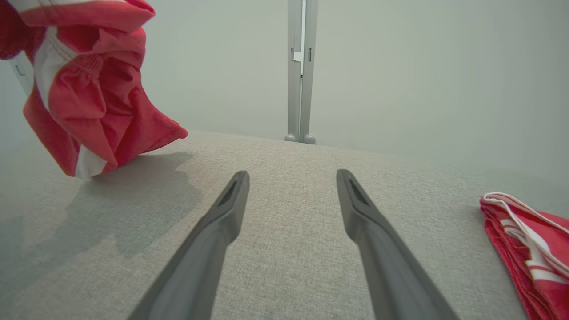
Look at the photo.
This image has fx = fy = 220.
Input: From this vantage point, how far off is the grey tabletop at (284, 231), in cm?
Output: Close to 21.7 centimetres.
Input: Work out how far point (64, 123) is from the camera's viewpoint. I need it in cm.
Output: I'd say 19.0 centimetres.
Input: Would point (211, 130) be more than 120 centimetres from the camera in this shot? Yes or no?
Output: no
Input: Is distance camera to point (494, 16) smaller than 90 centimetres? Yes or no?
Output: yes
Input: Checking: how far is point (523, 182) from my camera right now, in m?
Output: 0.318 metres or so.
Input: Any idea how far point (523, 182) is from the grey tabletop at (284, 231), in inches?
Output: Close to 15.1 inches.
